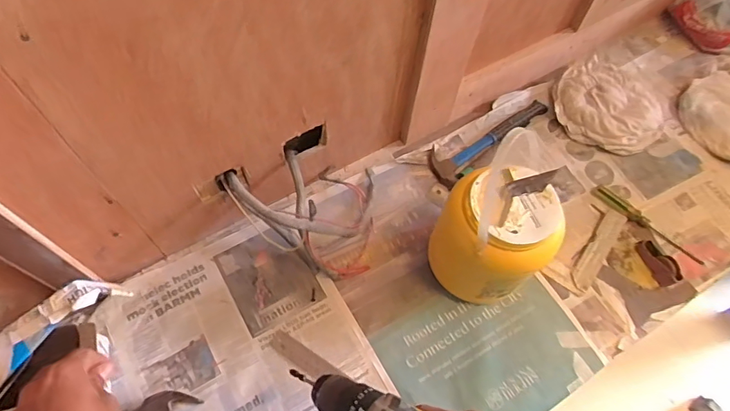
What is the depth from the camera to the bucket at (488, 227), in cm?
64.5
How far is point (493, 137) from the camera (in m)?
0.878
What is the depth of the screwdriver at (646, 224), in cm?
80.3
